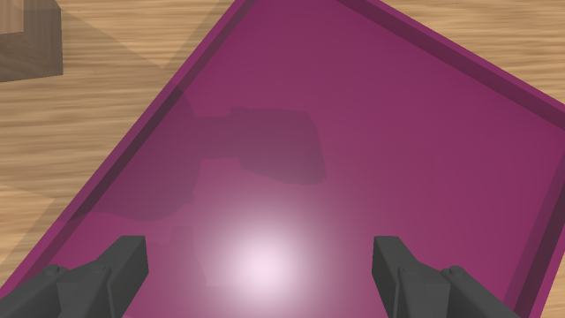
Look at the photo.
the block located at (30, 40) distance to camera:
0.207 meters.
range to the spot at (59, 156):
0.228 meters.
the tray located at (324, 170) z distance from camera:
0.235 meters.
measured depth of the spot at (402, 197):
0.234 meters.
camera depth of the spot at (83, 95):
0.239 meters.
